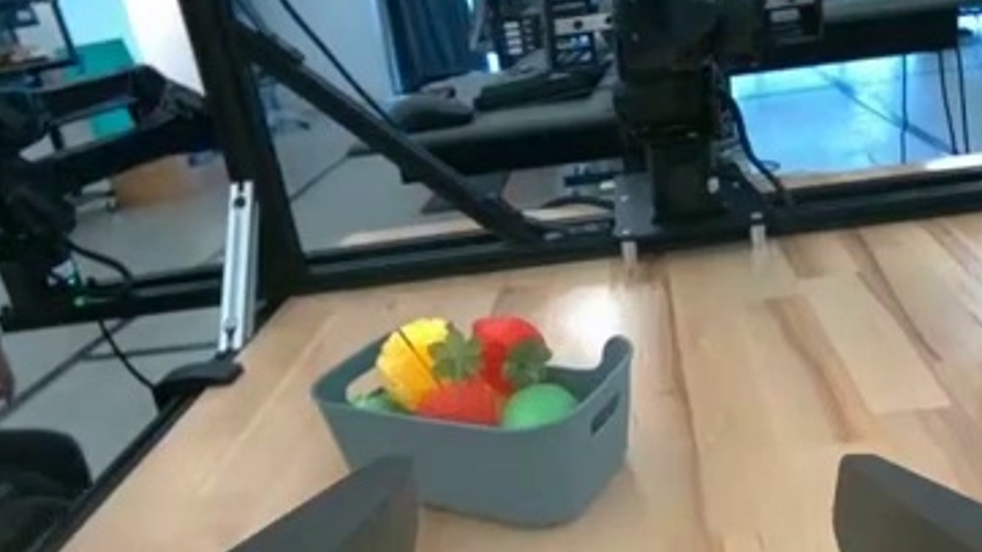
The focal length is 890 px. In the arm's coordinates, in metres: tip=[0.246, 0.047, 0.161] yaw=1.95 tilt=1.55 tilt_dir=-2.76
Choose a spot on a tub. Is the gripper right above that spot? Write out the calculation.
Tub: pixel (496, 441)
Where the gripper would land: below the image
Gap right in the image ~ -0.059 m
Gap up in the image ~ 0.246 m
Image right, in the arm's axes = (cos(yaw), sin(yaw)) = (cos(1.95), sin(1.95)) = (-0.370, 0.929)
Image up, in the arm's axes = (-sin(yaw), cos(yaw)) = (-0.929, -0.370)
Move = gap right * image right + gap up * image up = -0.059 * (-0.370, 0.929) + 0.246 * (-0.929, -0.370) = (-0.207, -0.146) m
Goal = tip + move = (0.246, 0.047) + (-0.207, -0.146) = (0.039, -0.099) m
Length of the move = sqrt((-0.207)**2 + (-0.146)**2) = 0.253 m
Lined up (within 0.02 m)? 0.253 >= 0.02, so no
